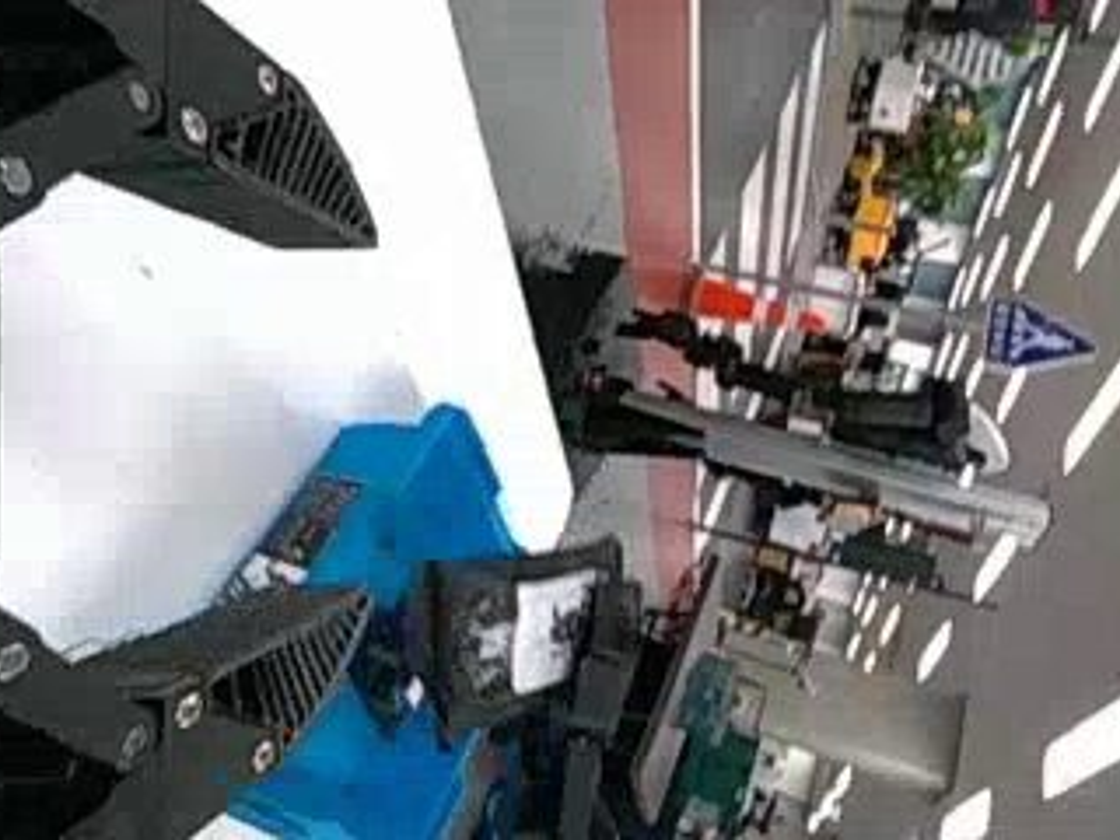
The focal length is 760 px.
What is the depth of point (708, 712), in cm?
257.3
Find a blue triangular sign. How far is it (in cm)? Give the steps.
Location: (1034, 341)
Edges: (988, 334), (1079, 334)
Apparent span = 1079 − 988 = 91 px
True span ≈ 42.4 cm
Depth = focal length × true span ÷ apparent span = 760 × 42.4 ÷ 91 = 354.1 cm
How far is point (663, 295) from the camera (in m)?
3.744
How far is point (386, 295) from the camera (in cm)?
48.2
